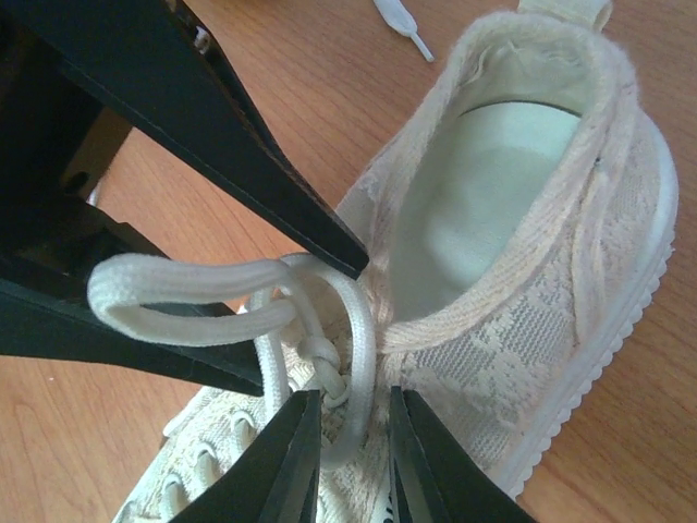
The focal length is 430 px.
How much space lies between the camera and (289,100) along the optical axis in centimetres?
21.7

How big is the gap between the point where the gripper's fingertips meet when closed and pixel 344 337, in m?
0.02

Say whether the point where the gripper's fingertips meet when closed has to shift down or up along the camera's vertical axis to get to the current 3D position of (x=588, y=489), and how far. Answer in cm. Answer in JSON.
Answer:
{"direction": "down", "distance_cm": 3.4}

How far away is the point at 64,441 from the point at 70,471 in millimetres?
15

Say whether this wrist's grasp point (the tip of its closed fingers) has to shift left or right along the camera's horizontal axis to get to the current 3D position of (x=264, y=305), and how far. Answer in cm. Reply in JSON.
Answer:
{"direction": "left", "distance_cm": 1.9}

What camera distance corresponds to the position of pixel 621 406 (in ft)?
0.42

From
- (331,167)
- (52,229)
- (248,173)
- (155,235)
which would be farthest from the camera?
(155,235)

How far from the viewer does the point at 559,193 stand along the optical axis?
0.260 ft

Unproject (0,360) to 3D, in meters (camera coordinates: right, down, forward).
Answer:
(-0.212, 0.060, 0.257)

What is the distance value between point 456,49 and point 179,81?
0.06 metres

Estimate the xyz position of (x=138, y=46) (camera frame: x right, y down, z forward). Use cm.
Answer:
(-3.1, -3.2, 6.3)

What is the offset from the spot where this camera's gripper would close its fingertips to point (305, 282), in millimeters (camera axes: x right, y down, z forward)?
(-12, -29, 8)

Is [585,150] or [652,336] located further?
[652,336]

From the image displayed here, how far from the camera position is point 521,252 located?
82 mm

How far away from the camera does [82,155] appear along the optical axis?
10.9 cm

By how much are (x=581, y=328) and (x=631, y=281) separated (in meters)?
0.02

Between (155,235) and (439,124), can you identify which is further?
(155,235)

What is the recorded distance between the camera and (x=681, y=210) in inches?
5.30

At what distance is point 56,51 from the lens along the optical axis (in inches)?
2.48

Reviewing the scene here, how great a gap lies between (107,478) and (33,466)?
56 mm

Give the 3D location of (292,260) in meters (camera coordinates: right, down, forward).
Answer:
(-0.013, 0.000, 0.100)

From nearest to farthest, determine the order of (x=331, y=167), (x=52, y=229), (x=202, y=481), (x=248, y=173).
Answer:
(x=248, y=173)
(x=52, y=229)
(x=202, y=481)
(x=331, y=167)

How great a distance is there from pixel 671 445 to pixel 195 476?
136 millimetres

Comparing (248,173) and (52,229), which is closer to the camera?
(248,173)

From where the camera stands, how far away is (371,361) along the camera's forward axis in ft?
0.30

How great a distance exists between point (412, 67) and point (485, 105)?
0.10m

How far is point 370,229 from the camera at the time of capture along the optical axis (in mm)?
106
